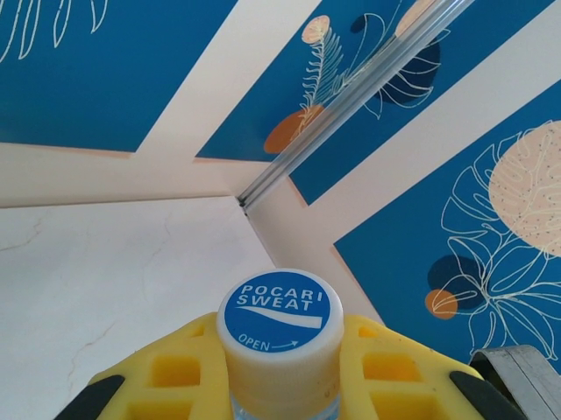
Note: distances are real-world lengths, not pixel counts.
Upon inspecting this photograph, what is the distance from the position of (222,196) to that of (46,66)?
0.52 metres

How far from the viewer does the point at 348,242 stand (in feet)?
2.63

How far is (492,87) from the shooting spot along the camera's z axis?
0.62 meters

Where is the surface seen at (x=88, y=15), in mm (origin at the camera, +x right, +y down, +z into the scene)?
(-193, -194, 340)

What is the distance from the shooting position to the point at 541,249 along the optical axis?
59.9cm

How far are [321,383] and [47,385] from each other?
0.47 m

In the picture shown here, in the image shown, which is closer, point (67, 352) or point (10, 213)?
point (67, 352)

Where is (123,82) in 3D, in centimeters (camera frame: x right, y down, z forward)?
(-19.8, -15.9, 42.9)

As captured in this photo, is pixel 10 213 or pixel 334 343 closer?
pixel 334 343

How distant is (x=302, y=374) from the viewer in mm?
71

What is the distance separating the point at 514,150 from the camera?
2.007ft

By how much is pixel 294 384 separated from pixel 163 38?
43.6 centimetres

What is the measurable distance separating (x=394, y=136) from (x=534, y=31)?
0.28m

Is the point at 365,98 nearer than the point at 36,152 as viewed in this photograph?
No

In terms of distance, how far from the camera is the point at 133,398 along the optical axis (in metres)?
0.06

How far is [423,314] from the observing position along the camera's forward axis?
0.72 meters

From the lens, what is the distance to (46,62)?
358 millimetres

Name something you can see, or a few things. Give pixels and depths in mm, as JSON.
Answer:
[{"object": "cap", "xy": [280, 317], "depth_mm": 79}]
